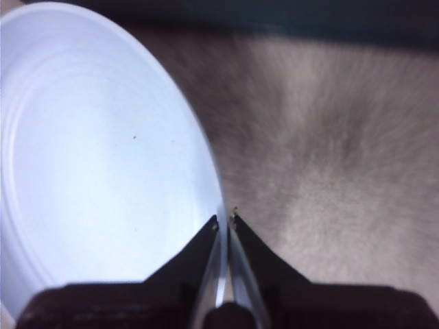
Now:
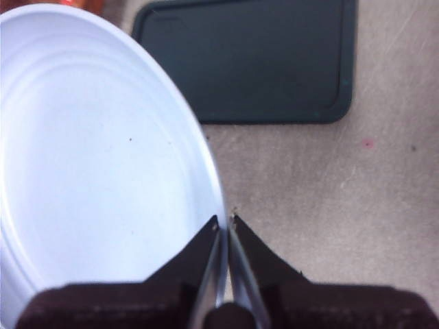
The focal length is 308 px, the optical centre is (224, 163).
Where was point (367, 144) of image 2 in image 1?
out of view
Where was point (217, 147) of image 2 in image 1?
[199, 84]
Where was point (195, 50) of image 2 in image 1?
out of view
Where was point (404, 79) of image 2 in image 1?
out of view
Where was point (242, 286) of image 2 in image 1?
on the gripper
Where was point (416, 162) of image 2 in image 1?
out of view
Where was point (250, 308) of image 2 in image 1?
on the gripper
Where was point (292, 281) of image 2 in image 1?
on the gripper
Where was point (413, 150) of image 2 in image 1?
out of view
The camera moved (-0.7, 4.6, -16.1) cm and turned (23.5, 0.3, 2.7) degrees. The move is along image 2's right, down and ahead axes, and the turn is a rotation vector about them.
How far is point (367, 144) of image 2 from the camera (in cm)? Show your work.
Match in image 1: out of view, so can't triangulate
Depth by eye: about 28.9 cm
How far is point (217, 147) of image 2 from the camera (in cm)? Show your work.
Match in image 1: (199, 84)
Lens distortion: small
Corrected for the turn = (199, 84) rotated by (-23.5, -0.3, -2.7) degrees = (197, 214)
Parallax in y = 214 - 147 = 67 px
Pixels from centre = 214 - 163 = 51 px
Depth = (focal length * move down - pixels from centre * move ahead) / parallax = (308 * 4.6 - 51 * (-16.1)) / 67 = (1416.8 - (-821.1)) / 67 = 2237.9 / 67 = 33.4 cm
